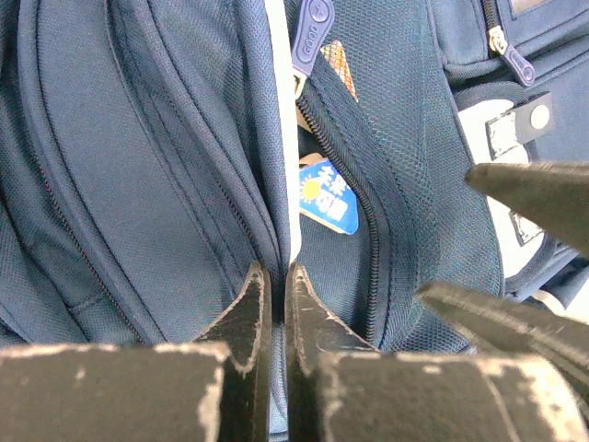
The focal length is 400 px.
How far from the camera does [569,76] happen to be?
26.1 cm

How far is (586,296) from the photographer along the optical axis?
1.009 feet

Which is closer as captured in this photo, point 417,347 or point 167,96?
point 167,96

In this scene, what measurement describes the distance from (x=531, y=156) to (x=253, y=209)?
21.7 cm

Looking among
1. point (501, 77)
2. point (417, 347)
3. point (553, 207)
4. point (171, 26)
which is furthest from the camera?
point (501, 77)

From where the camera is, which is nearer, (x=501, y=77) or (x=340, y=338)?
(x=340, y=338)

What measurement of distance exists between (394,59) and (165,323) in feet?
0.490

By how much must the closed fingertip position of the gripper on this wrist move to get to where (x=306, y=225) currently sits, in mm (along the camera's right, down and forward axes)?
(10, -17, 25)

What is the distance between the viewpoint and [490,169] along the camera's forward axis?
170 mm

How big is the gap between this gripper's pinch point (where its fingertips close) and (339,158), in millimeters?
56

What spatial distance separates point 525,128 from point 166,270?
23.9 cm

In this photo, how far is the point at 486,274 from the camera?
0.230 meters

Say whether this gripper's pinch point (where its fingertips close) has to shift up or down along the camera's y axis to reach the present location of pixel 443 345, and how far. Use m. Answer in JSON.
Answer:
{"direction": "down", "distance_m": 0.046}

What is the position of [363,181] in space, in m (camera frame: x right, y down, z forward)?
(0.030, -0.017, 0.177)

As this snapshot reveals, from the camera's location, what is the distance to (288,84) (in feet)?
0.437

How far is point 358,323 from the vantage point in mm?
198

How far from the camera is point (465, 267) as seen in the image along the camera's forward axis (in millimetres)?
221

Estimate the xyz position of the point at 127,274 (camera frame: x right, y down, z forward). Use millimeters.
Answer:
(-63, 20, 147)

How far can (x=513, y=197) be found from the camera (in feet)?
0.567

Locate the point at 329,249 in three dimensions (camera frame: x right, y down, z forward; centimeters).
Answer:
(1.6, 1.3, 18.3)

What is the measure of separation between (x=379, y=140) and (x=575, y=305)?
24.1 centimetres

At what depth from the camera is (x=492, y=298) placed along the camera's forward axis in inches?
5.47

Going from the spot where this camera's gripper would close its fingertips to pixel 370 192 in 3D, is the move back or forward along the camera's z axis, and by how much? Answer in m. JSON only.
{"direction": "forward", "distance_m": 0.031}

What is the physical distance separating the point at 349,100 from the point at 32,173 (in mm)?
122

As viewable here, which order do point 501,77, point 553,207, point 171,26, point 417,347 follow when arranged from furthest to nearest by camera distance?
point 501,77 > point 417,347 > point 553,207 > point 171,26

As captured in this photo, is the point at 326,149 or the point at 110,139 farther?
the point at 326,149
